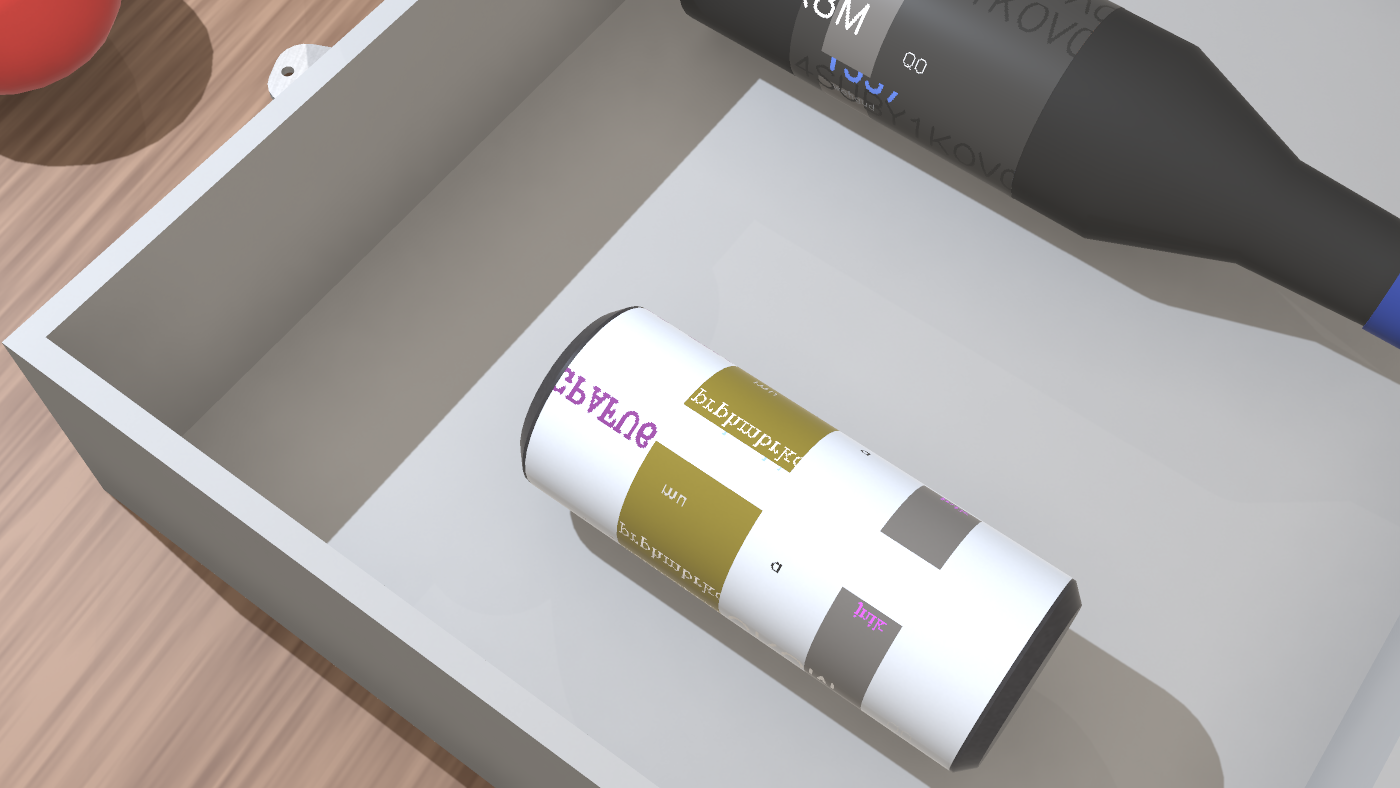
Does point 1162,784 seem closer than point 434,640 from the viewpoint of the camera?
No

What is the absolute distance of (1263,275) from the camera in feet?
1.431

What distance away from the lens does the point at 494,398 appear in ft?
1.445

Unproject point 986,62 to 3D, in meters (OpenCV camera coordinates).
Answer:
(0.077, -0.089, 0.433)

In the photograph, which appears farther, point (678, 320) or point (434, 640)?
point (678, 320)

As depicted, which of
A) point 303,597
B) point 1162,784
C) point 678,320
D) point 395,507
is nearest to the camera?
point 303,597

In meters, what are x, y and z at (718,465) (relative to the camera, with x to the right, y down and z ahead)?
(0.004, 0.017, 0.373)

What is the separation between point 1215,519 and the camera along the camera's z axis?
1.396 ft

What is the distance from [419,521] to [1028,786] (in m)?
0.168

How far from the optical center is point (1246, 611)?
0.413 m

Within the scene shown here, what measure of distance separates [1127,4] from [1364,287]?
0.465ft

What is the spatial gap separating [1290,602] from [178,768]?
282 millimetres

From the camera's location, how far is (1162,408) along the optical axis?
1.450 feet

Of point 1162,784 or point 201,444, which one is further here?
point 201,444

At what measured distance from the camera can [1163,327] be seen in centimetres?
45.5

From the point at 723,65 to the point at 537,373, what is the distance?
4.84 inches

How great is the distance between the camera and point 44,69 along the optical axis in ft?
1.535

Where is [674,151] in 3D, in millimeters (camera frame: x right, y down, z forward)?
(-8, -73, 483)

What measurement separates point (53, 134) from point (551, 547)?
20.8 cm

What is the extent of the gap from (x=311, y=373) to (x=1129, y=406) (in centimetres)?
22.5

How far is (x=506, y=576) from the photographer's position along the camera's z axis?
1.360 ft

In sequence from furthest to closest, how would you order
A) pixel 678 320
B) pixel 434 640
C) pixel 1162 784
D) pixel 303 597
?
1. pixel 678 320
2. pixel 1162 784
3. pixel 303 597
4. pixel 434 640

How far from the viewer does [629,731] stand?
0.395 meters
